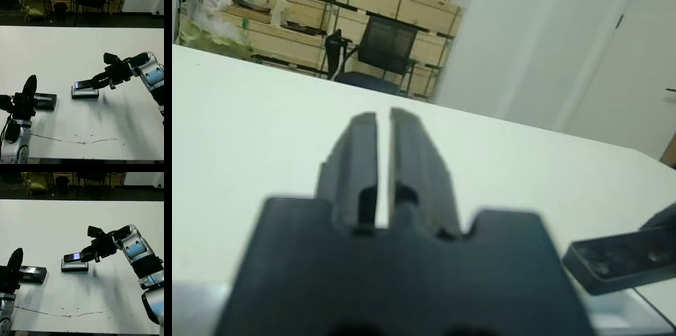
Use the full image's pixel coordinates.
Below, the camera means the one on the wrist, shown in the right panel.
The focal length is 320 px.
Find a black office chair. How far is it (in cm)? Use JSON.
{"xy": [382, 53], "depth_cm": 232.8}
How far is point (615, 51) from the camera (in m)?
2.446
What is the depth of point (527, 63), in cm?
263.1
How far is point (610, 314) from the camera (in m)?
0.210
